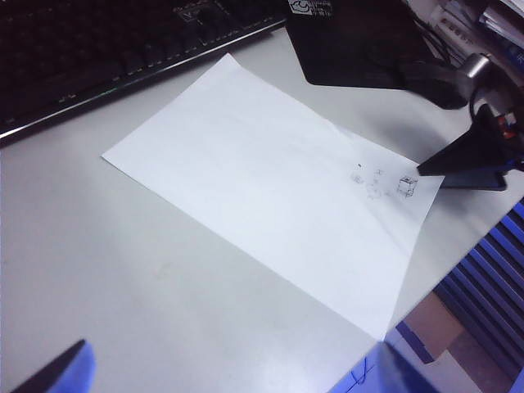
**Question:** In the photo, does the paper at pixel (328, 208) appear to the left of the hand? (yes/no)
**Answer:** No.

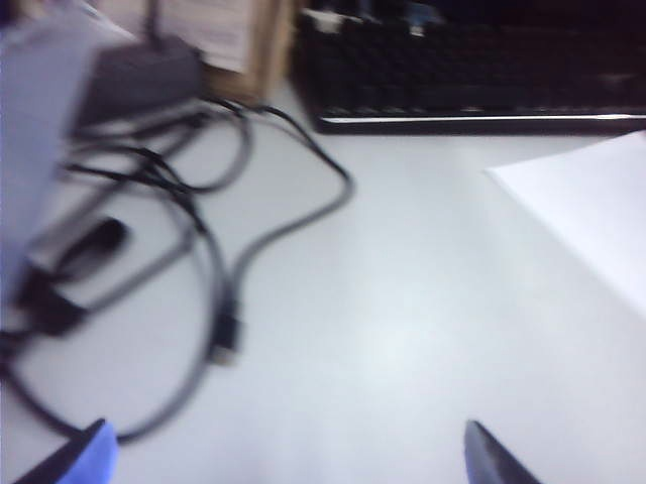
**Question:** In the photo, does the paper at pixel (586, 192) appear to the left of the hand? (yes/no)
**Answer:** No.

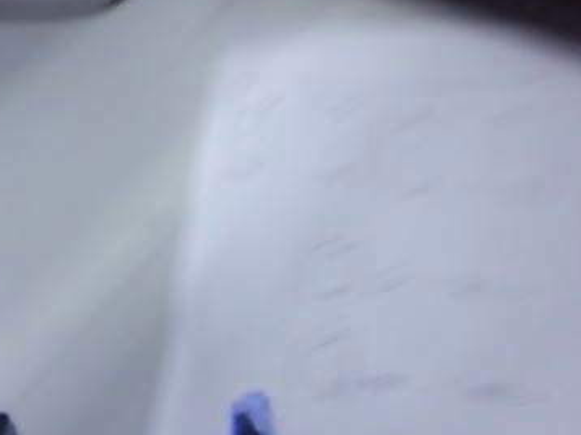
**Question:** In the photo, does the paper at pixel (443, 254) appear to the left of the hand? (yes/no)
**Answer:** No.

